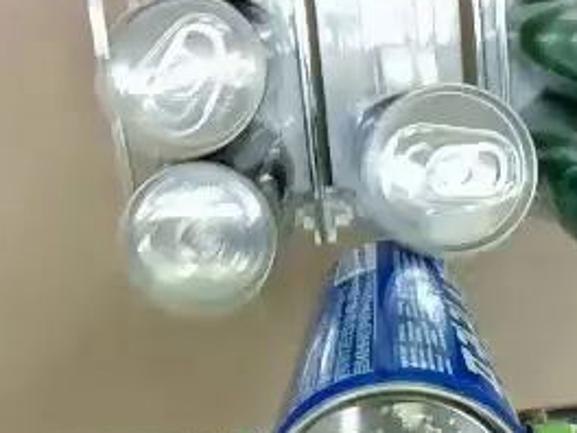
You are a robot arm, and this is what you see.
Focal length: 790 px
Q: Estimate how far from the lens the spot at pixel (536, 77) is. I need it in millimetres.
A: 342 mm.
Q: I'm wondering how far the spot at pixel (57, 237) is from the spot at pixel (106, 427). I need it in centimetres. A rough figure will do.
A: 11 cm.
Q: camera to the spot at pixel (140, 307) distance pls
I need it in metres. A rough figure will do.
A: 0.40 m.
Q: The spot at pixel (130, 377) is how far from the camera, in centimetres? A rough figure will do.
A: 41 cm.
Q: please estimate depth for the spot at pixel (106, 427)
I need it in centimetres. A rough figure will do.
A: 42 cm.
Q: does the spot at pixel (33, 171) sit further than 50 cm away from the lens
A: No.
